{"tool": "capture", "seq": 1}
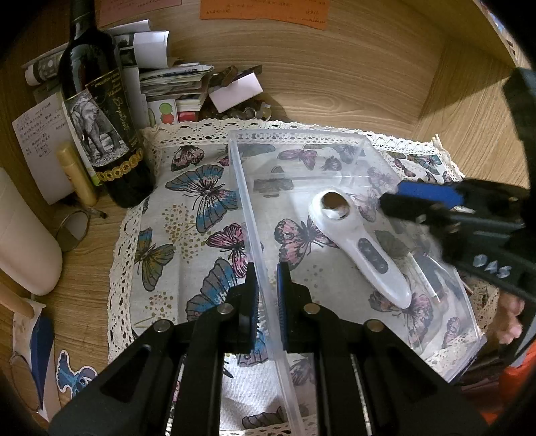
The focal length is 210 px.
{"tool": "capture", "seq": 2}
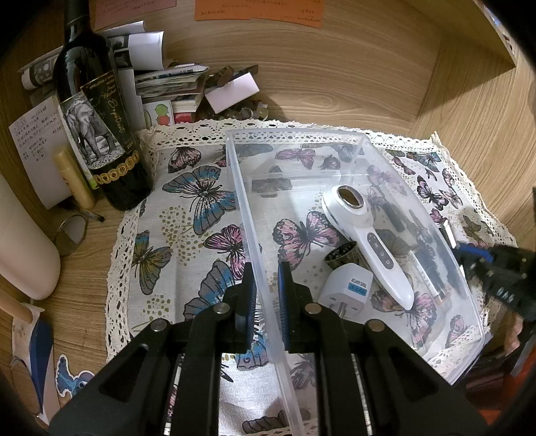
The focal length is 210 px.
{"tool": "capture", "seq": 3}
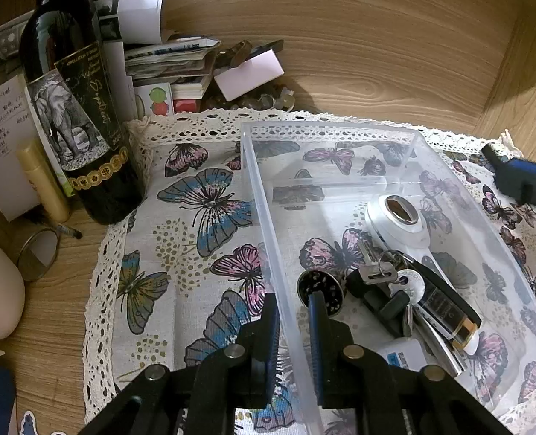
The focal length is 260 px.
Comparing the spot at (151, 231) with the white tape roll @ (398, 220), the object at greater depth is the spot at (151, 231).
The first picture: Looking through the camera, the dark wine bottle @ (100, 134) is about 0.136 m away.
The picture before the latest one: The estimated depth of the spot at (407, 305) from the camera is 0.149 m.
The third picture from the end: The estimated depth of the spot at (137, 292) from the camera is 0.151 m.
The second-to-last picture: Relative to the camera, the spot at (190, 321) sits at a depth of 0.071 m.
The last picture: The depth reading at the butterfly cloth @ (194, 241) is 0.205 m.
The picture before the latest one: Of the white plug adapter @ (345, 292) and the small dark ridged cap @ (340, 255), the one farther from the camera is the small dark ridged cap.
